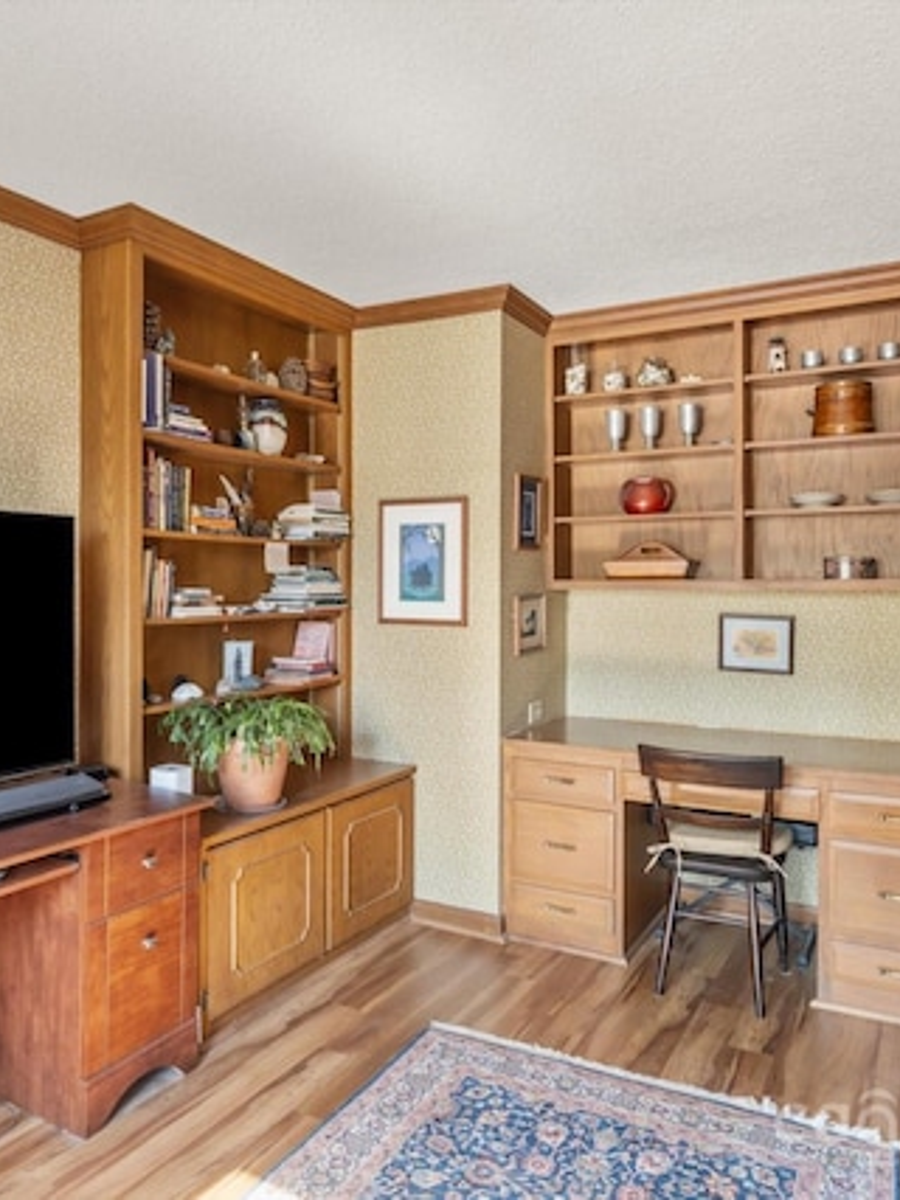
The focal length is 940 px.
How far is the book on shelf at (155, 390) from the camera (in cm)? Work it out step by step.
Edges: (155, 350), (155, 429)
Real size: about 25.5 cm
Size in the image = 429 - 350 = 79 px
Distance from the camera = focal length * real size / size in the image = 940 * 25.5 / 79 = 303.4 cm
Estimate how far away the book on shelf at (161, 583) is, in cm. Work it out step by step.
Edges: (156, 549), (156, 619)
Real size: about 23.6 cm
Size in the image = 619 - 549 = 70 px
Distance from the camera = focal length * real size / size in the image = 940 * 23.6 / 70 = 316.9 cm
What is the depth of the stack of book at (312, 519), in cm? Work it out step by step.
Edges: (275, 521), (350, 521)
Real size: about 30.7 cm
Size in the image = 350 - 275 = 75 px
Distance from the camera = focal length * real size / size in the image = 940 * 30.7 / 75 = 384.8 cm
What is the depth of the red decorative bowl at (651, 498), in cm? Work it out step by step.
Edges: (619, 496), (676, 496)
Real size: about 23.9 cm
Size in the image = 676 - 619 = 57 px
Distance from the camera = focal length * real size / size in the image = 940 * 23.9 / 57 = 394.1 cm
